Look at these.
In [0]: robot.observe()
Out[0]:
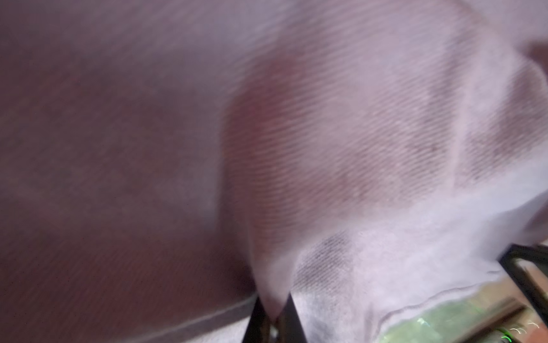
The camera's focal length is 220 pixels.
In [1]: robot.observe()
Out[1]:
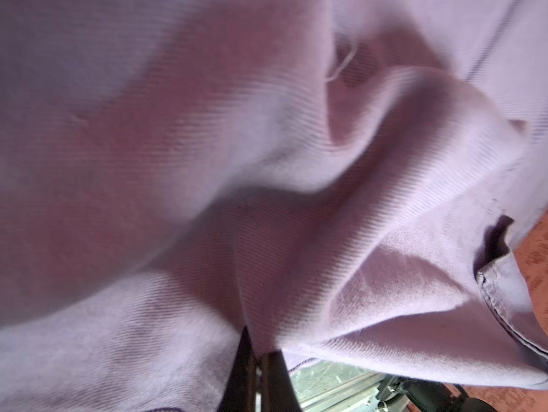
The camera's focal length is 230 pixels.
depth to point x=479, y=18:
11.6 centimeters
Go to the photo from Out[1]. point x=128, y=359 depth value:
9.5 centimeters
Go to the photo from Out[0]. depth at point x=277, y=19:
5.0 centimeters
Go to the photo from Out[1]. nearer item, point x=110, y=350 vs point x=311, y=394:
point x=110, y=350
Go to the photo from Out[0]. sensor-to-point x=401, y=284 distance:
13.9 centimeters
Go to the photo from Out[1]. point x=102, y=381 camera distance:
9.3 centimeters
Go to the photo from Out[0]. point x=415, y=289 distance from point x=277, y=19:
18.5 centimeters
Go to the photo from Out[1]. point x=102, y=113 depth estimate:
5.7 centimeters
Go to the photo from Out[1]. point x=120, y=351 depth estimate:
9.2 centimeters
